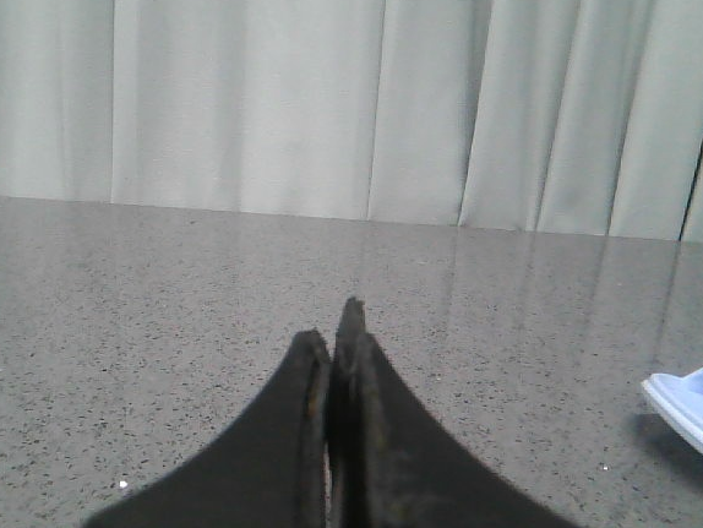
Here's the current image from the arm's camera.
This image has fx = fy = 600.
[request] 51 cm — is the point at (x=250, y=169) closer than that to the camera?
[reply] no
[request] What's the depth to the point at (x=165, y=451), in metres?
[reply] about 0.285 m
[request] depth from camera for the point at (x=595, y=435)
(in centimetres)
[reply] about 33.0 cm
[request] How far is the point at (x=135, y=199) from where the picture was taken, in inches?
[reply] about 29.2 in
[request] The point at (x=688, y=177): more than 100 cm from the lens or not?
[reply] no
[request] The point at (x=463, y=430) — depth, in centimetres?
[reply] about 32.3 cm
